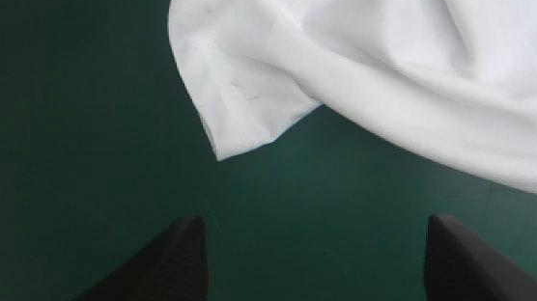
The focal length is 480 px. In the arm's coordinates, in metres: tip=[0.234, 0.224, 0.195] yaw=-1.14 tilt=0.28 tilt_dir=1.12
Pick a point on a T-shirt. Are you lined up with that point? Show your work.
T-shirt: at (251, 123)
Spot straight below the gripper: (351, 160)
Gap right in the picture ≈ -0.048 m
Gap up in the picture ≈ 0.017 m
Picture right, in the arm's axes = (cos(yaw), sin(yaw)) = (cos(-1.14), sin(-1.14)) = (0.418, -0.909)
Picture up, in the arm's axes = (-sin(yaw), cos(yaw)) = (0.909, 0.418)
Move = gap right * picture right + gap up * picture up = -0.048 * (0.418, -0.909) + 0.017 * (0.909, 0.418) = (-0.005, 0.051) m
Goal = tip + move = (0.234, 0.224) + (-0.005, 0.051) = (0.229, 0.275) m
Length of the move = sqrt((-0.005)^2 + 0.051^2) = 0.051 m
Lined up (within 0.02 m)? 0.051 >= 0.02, so no
